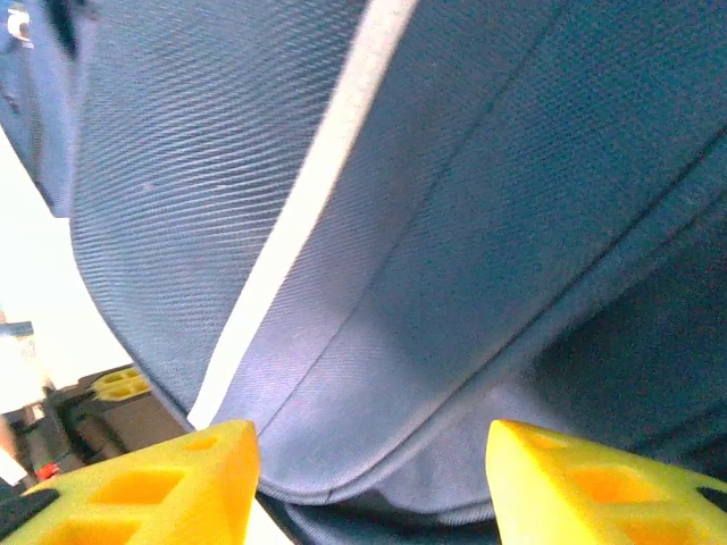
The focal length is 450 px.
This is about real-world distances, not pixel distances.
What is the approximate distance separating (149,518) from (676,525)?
6.8cm

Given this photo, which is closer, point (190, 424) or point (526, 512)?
point (526, 512)

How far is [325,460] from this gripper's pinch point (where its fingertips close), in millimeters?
46

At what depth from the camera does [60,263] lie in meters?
0.433

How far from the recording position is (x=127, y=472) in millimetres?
70

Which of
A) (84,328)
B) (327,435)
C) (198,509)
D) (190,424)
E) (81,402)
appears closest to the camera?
(198,509)

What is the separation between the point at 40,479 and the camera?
0.672ft

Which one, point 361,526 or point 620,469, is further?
point 361,526

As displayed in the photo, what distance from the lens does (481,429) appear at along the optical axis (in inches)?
4.09

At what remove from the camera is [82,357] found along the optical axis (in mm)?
445

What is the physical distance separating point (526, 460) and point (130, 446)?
0.765 feet

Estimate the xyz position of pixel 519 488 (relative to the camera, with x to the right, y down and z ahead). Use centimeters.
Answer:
(2.6, 3.6, 7.5)

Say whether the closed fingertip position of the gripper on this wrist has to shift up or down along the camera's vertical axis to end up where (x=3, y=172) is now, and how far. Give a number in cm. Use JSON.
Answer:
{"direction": "up", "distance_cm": 15.2}

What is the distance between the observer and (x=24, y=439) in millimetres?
222

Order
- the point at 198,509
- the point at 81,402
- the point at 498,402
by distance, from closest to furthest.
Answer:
the point at 198,509, the point at 498,402, the point at 81,402

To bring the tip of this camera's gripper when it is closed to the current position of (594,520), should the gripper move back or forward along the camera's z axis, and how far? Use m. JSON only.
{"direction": "back", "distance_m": 0.038}

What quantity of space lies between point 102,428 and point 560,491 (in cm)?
24.3

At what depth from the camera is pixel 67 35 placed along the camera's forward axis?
0.159 metres

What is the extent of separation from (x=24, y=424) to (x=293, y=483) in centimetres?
17.8

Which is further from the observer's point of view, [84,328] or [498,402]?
[84,328]

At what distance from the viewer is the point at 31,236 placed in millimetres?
474

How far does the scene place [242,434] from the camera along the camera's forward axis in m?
0.084

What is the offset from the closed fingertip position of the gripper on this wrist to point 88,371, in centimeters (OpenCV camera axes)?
(-28.0, 6.1, 35.0)

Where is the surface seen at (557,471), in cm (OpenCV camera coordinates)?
(2.9, 2.9, 6.7)

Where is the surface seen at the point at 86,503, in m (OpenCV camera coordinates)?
(-0.038, 0.031, 0.060)

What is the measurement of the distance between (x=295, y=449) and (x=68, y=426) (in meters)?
0.159
